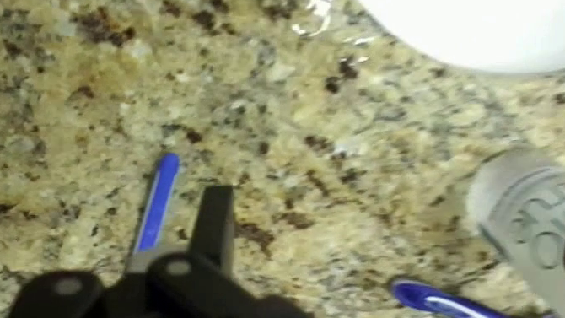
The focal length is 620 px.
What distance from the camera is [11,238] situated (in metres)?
0.315

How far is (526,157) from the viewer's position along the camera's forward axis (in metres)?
0.340

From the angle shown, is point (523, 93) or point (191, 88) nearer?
point (191, 88)

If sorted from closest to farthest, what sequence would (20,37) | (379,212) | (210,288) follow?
(210,288)
(20,37)
(379,212)

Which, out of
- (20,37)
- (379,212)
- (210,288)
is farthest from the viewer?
(379,212)

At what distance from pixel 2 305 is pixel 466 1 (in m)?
0.288

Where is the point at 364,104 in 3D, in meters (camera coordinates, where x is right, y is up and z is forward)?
(0.043, 0.029, 0.321)

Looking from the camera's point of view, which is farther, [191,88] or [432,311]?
[432,311]

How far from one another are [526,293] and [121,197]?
0.850 feet

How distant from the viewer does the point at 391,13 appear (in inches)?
12.03

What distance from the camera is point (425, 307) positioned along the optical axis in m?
0.373

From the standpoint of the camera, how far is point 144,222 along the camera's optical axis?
32.2cm

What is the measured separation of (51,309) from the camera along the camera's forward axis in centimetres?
10.1

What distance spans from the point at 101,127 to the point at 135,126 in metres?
0.016

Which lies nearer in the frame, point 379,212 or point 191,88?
point 191,88

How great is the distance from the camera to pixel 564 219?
0.285 m

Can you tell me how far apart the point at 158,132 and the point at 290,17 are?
3.39 inches

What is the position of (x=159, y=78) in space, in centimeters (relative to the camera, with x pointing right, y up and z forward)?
(-5.9, 3.9, 29.6)

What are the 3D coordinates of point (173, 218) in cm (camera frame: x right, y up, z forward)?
(-5.7, -3.1, 32.6)

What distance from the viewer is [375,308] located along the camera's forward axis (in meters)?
0.378

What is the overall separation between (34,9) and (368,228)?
207 millimetres

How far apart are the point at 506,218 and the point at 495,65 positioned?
0.083 meters

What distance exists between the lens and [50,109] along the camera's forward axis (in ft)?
0.960
